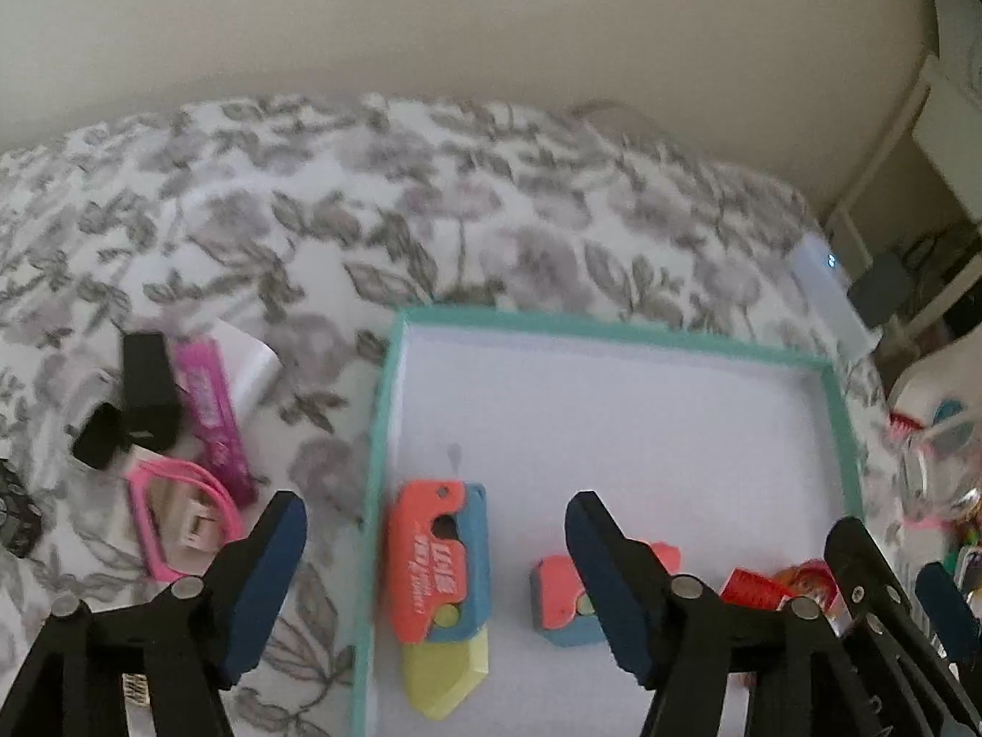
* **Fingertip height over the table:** 3.2 inches.
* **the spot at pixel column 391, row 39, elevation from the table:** 1.9 inches.
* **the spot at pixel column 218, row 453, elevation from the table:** 0.9 inches.
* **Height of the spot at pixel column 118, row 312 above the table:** 0.0 inches.
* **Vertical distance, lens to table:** 8.4 inches.
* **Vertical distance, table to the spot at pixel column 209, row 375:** 1.7 inches.
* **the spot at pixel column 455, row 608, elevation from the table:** 0.9 inches.
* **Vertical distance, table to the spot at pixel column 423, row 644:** 0.8 inches.
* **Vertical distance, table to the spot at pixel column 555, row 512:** 0.0 inches.
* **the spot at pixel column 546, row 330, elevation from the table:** 0.9 inches.
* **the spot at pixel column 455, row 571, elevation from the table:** 1.0 inches.
